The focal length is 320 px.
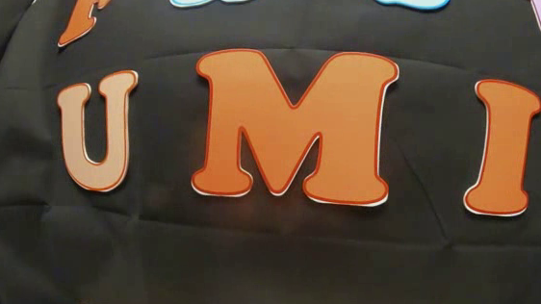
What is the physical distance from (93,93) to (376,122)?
2.000 feet

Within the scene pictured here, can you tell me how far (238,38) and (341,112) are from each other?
0.259m

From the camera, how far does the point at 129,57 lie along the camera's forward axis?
621 millimetres

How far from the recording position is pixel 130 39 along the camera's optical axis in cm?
62.8

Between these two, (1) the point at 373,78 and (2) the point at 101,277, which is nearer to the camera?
(1) the point at 373,78

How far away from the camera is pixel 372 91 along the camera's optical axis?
1.623 ft

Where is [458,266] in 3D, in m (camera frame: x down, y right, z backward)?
(0.223, 0.350, -0.459)

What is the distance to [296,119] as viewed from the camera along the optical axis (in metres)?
0.520

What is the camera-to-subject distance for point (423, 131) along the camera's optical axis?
18.89 inches

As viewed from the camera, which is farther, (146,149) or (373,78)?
(146,149)

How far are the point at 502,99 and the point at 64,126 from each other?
37.36 inches

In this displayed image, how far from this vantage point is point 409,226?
1.585 ft

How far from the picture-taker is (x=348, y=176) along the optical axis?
0.501 metres

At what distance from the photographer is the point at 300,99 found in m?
0.518

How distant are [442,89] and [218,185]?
443mm

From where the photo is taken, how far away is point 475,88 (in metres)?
0.464

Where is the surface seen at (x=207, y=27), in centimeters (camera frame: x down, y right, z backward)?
(-29.8, -13.1, -58.5)

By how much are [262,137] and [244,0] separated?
344 millimetres

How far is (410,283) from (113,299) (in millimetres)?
705

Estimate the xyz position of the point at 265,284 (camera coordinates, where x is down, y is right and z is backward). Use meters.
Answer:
(0.289, -0.014, -0.552)
